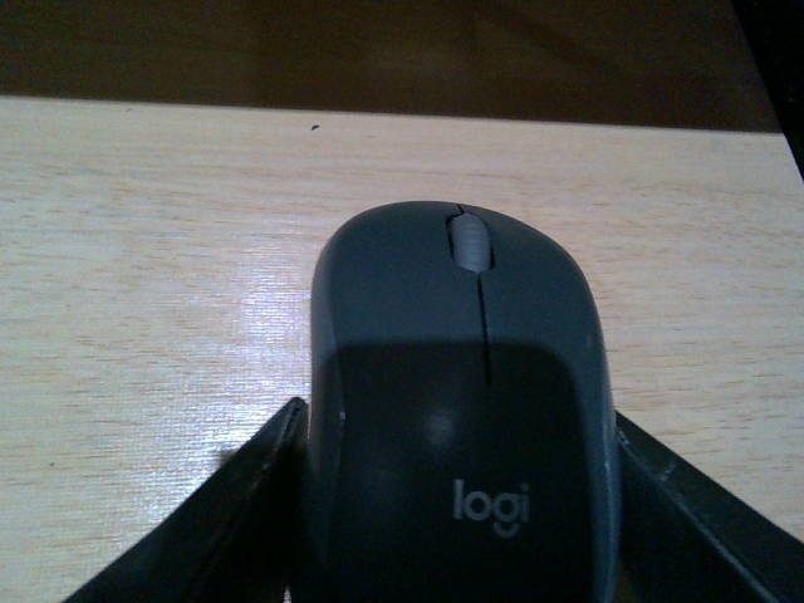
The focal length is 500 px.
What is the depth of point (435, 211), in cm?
10.3
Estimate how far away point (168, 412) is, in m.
0.105
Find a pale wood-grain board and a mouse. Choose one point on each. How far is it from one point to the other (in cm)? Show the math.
Pale wood-grain board: at (166, 231), depth ≈ 11.9 cm
Mouse: at (461, 478), depth ≈ 7.3 cm
Gap across the image ≈ 7.8 cm
Depth gap = 11.9 - 7.3 = 4.6 cm
Straight-line distance = √(gap across the image² + depth gap²) = √(7.8² + 4.6²) = 9.1 cm
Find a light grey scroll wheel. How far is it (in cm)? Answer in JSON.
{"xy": [470, 239], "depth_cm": 9.5}
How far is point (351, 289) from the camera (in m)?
0.089
